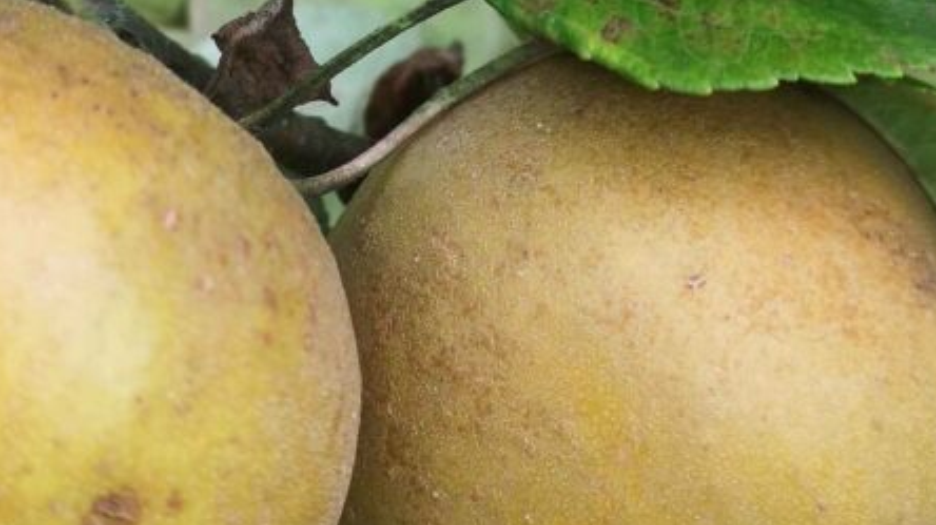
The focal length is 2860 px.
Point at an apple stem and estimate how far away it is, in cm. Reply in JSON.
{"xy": [424, 119], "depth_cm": 29.8}
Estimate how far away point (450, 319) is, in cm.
28.3
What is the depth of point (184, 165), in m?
0.25
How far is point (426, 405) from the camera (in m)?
0.28
